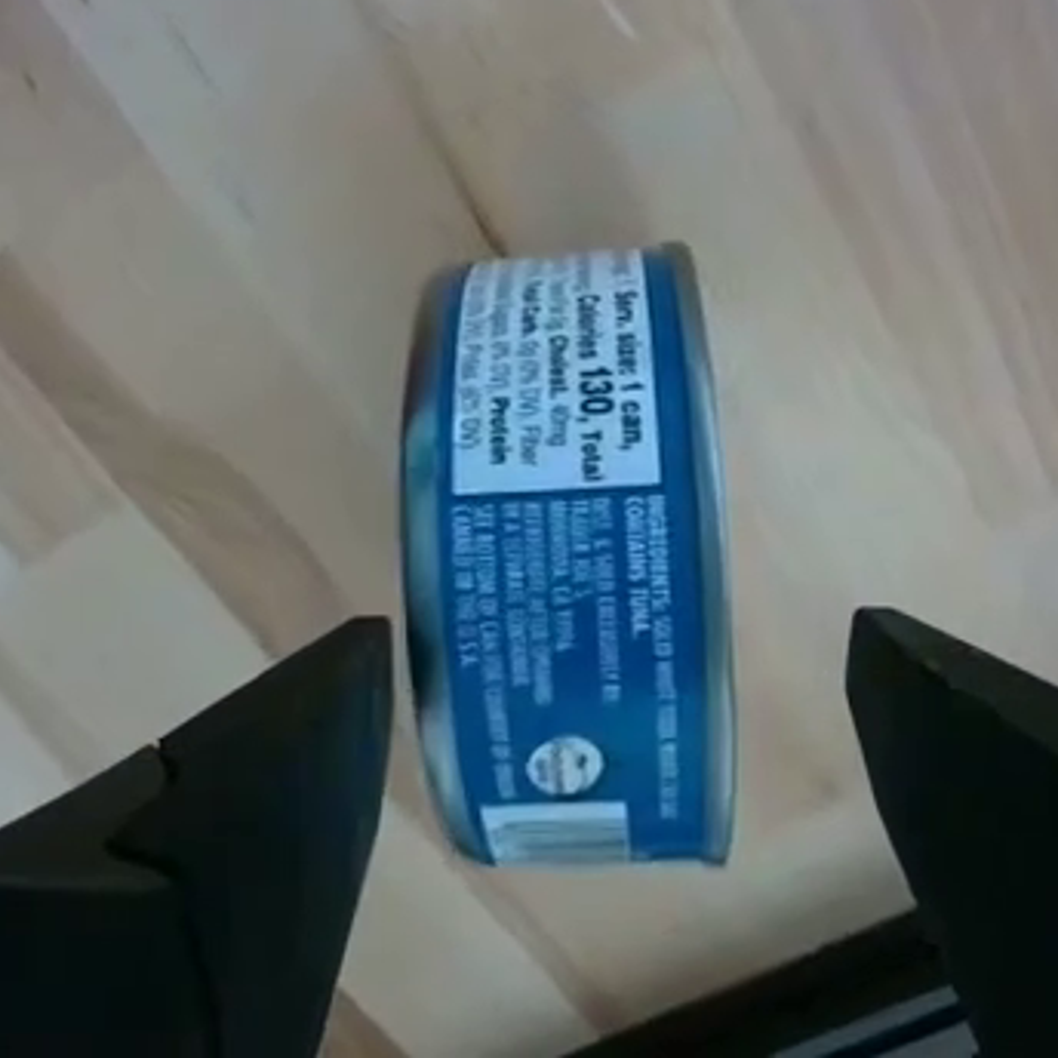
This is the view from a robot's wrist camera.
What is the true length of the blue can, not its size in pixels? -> about 3 in
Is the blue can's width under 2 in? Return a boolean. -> true
